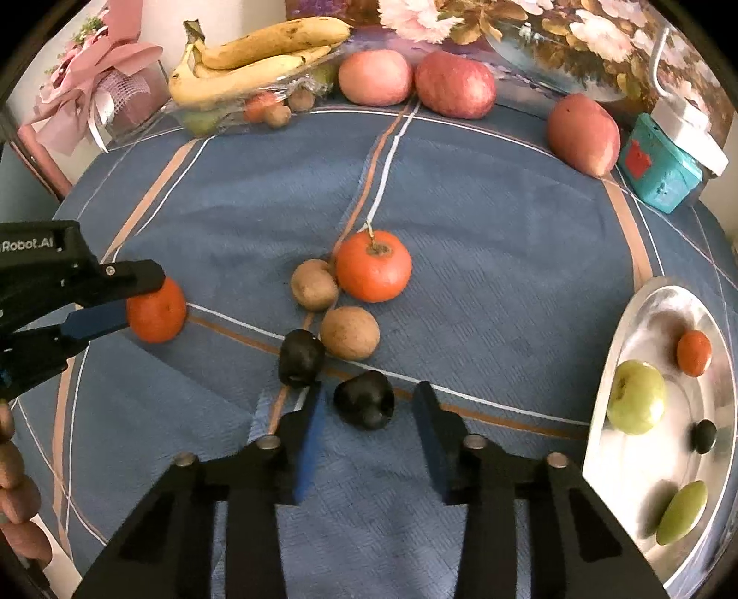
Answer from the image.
<question>The surface at (336,332): less than 260 millimetres from camera?</question>
<answer>yes</answer>
<question>Tell me the distance between the camera and the surface at (205,382). (Unit: millimeters)</question>
<answer>approximately 133 millimetres</answer>
<question>Judging from the image, how far is the surface at (167,378) from the surface at (430,339)? (Unit: millimeters)</question>
<answer>approximately 151 millimetres</answer>
<question>Of the surface at (501,442) and the surface at (346,95), which lies nearer to the camera?</question>
<answer>the surface at (501,442)</answer>
